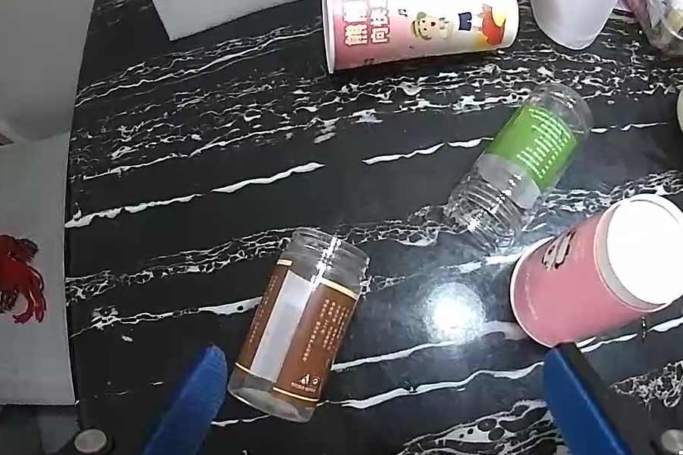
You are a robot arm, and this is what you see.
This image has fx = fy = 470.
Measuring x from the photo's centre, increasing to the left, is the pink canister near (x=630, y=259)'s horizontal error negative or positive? negative
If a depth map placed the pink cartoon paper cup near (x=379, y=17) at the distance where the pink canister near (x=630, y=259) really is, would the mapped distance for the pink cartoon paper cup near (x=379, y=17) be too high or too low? too low
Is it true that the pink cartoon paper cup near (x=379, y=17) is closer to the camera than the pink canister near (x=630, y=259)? no
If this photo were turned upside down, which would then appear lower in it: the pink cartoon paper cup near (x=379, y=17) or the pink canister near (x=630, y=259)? the pink cartoon paper cup
